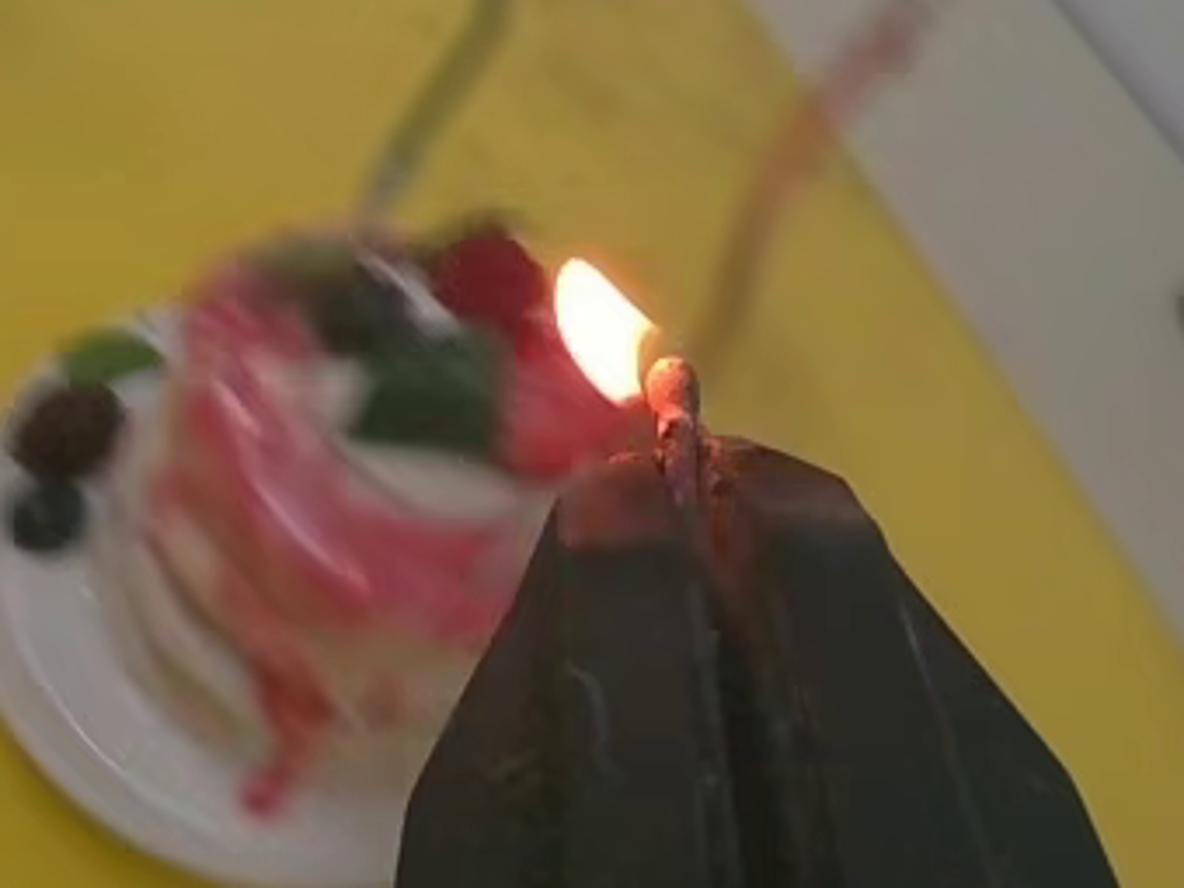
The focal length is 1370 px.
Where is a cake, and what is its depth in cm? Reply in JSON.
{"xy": [374, 419], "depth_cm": 19.7}
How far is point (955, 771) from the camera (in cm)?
6.4
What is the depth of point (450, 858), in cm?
6.3
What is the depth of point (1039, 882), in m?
0.061
